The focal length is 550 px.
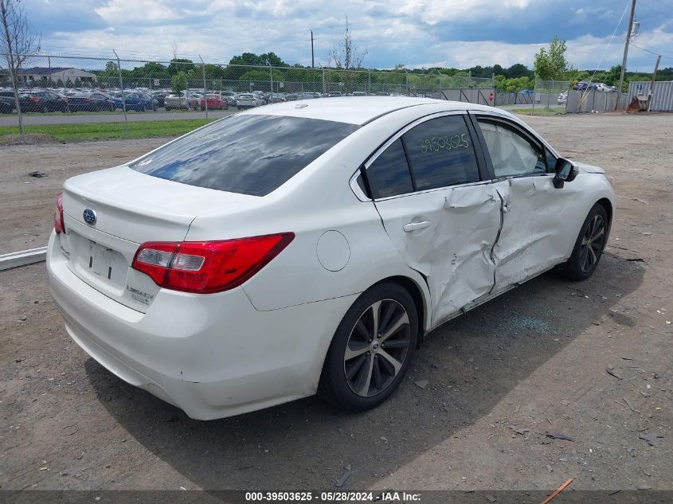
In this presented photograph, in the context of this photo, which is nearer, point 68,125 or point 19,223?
point 19,223

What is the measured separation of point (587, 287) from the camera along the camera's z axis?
5180mm

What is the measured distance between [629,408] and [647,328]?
4.38ft

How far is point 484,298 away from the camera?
4016 millimetres

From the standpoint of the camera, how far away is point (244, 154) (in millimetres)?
3254

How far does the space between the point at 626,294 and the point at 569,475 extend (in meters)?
2.84

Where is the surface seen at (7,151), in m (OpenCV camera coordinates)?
(-8.22, -2.51, 13.63)

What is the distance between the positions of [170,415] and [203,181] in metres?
1.34

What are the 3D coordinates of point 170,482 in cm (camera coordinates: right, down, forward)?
(-79, 110, 260)

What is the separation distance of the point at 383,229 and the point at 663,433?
1.93 meters

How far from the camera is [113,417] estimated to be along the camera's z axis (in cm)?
307

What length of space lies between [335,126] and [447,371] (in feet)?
5.80

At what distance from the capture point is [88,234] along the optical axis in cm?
293

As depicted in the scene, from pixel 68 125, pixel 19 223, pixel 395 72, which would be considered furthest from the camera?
pixel 395 72

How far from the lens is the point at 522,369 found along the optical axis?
12.2ft

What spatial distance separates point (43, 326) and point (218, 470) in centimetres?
224

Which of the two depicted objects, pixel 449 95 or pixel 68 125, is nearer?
pixel 68 125

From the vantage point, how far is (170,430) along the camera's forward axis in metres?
2.99

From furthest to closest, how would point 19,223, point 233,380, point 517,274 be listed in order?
point 19,223
point 517,274
point 233,380

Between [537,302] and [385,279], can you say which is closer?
[385,279]

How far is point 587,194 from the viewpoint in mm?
4965

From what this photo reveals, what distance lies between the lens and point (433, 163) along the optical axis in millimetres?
3553

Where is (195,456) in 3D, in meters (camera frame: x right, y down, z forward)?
(-0.72, 1.05, 2.79)
